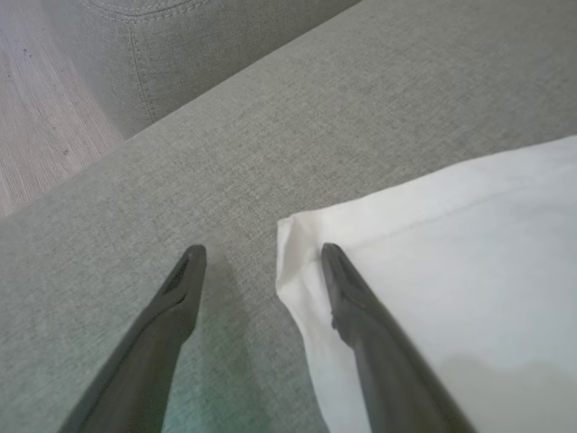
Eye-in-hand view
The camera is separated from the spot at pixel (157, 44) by 8.8 inches.
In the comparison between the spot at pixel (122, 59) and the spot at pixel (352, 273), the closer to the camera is the spot at pixel (352, 273).
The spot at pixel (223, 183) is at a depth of 4.7 inches.
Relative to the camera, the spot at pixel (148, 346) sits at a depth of 2.4 inches.
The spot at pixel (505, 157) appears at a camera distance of 4.5 inches.
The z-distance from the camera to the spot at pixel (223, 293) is 3.9 inches.
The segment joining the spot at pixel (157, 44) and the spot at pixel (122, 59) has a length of 1.4 inches.
